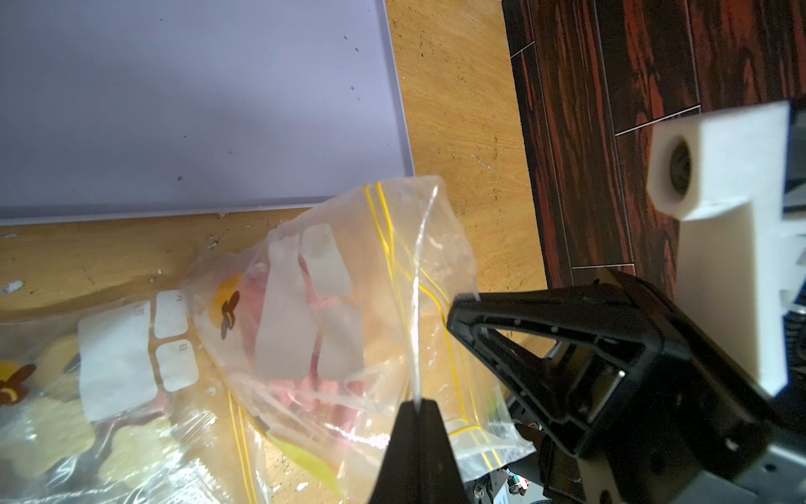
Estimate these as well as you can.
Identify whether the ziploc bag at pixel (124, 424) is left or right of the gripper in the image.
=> For the ziploc bag at pixel (124, 424), it's left.
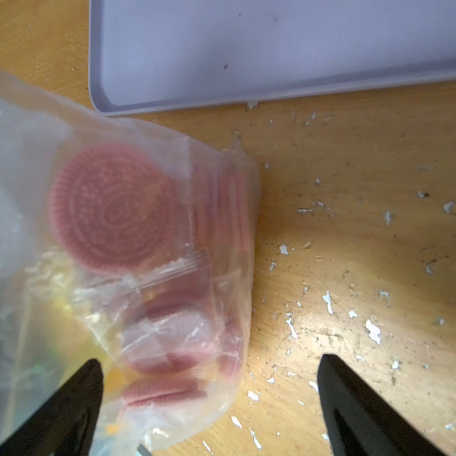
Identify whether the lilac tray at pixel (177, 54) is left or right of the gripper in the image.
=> For the lilac tray at pixel (177, 54), it's left.
